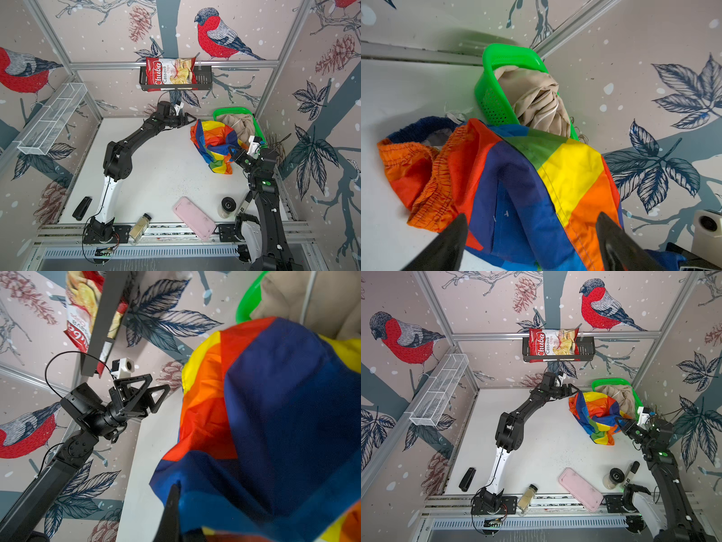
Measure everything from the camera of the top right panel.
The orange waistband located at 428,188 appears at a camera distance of 0.19 m.
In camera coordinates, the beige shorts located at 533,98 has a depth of 0.31 m.
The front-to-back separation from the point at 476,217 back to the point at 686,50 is 0.25 m.
